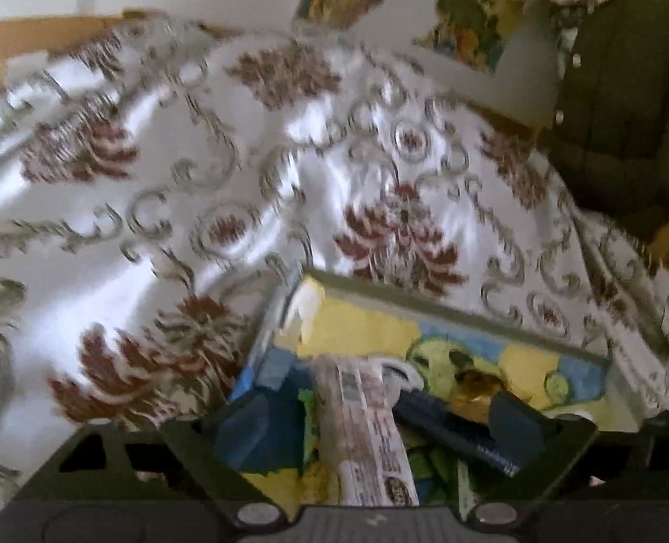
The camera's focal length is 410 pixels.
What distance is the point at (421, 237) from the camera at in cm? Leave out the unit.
47.4

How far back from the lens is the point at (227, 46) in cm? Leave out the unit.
53.4

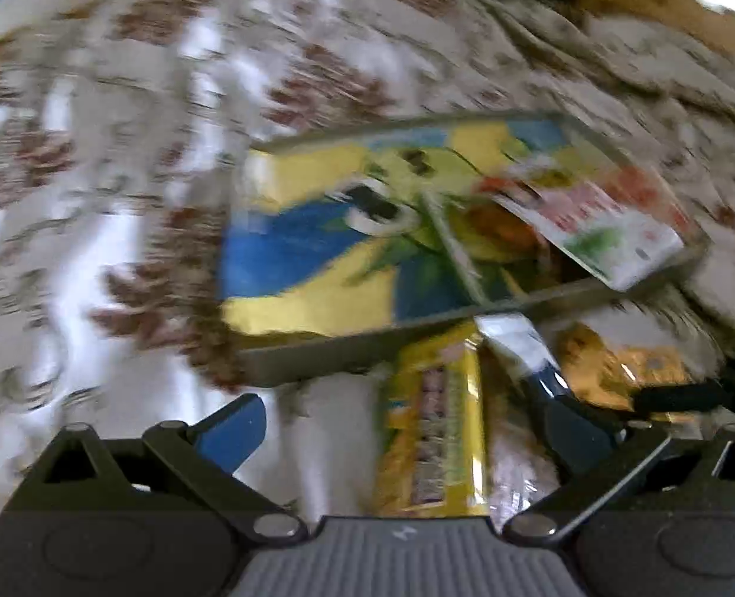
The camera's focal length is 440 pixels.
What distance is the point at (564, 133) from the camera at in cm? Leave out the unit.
43.1

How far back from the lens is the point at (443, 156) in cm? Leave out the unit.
41.0

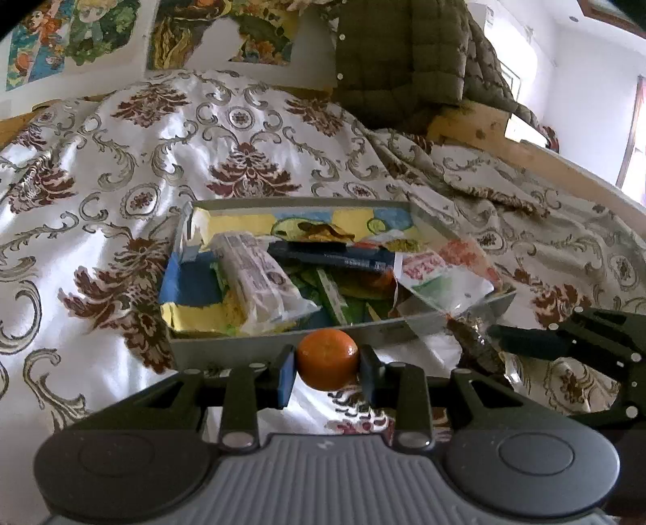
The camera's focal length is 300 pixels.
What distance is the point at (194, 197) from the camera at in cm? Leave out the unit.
41.1

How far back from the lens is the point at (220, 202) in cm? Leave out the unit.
37.5

